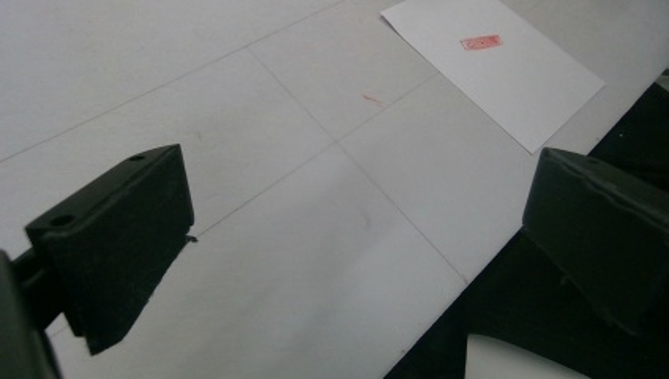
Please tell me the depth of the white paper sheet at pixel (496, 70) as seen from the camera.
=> 9.9 in
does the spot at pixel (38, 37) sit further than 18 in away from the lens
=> No
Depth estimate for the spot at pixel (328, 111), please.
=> 8.4 in
